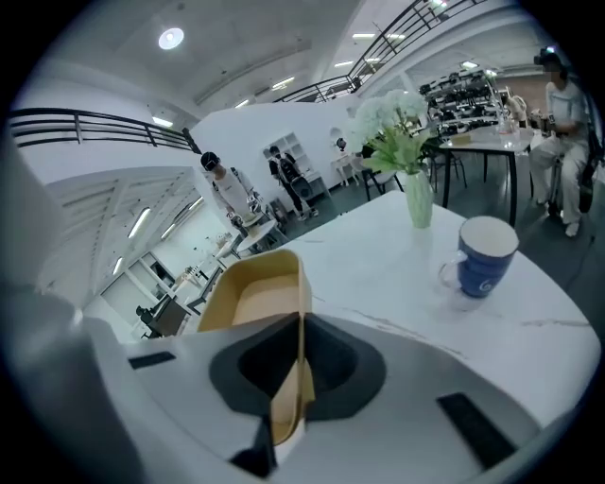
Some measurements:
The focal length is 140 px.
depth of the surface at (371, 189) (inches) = 99.7
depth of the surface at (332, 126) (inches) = 123.8
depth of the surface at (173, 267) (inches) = 166.0
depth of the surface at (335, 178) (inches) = 144.3
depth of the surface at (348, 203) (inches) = 102.8
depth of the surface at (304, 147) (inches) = 127.8
